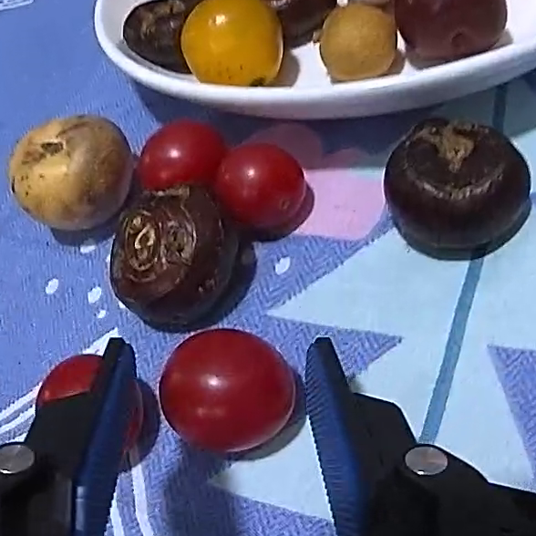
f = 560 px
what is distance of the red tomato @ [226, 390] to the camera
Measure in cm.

12.3 centimetres.

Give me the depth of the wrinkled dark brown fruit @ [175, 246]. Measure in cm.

15.3 centimetres.

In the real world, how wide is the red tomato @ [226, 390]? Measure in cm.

3.2 centimetres.

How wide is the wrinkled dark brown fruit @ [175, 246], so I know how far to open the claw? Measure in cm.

3.9 centimetres.

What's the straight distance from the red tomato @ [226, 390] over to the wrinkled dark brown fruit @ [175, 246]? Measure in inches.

1.8 inches.

